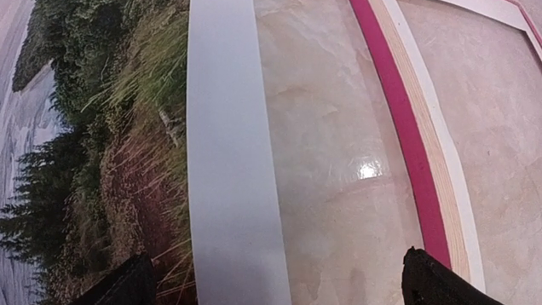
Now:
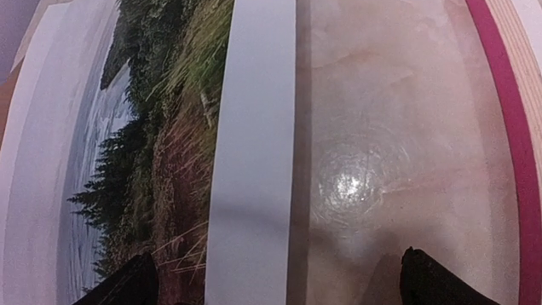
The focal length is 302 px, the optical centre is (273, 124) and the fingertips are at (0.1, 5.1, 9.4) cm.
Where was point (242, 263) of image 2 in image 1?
[238, 271]
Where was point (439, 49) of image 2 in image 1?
[354, 92]
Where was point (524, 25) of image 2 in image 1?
[419, 81]
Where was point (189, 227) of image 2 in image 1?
[166, 247]
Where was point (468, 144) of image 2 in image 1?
[379, 162]
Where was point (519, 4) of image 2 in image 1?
[415, 65]
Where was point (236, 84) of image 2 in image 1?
[200, 106]
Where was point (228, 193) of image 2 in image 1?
[211, 210]
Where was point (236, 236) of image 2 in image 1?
[227, 248]
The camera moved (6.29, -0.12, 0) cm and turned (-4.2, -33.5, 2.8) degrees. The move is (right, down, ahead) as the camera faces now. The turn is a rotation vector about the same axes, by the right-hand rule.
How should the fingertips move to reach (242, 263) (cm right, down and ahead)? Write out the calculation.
In image 1: (238, 271)
Lens distortion: large, but it has little effect on this depth
Without the rotation = (238, 271) rotated by (4.2, 33.5, -2.8) degrees = (432, 257)
Disparity in x = 432 - 242 = 190 px
Pixels from centre = 432 - 273 = 159 px
Depth = (focal length * move right - pixels from centre * move ahead) / disparity = (302 * 6.29 - 159 * 0) / 190 = (1899.58 - 0) / 190 = 1899.58 / 190 = 10.0 cm
Right of the camera ≈ -1.1 cm
Down from the camera ≈ 5.0 cm
From the fingertips = (right, down, depth) - fingertips = (-1.1, 5.0, 10.0) - (0.1, 5.1, 9.4) = (-1.2, -0.1, 0.6) cm
Is that point where the fingertips would close? maybe
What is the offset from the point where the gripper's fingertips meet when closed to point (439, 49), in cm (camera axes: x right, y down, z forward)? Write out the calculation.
In image 1: (354, 92)
Lens distortion: too large to triangulate
Depth ≈ 12.2 cm
Right of the camera ≈ 7.7 cm
Down from the camera ≈ -3.4 cm
From the fingertips = (right, down, depth) - fingertips = (7.7, -3.4, 12.2) - (0.1, 5.1, 9.4) = (7.6, -8.5, 2.8) cm
Is that point where the fingertips would close? no
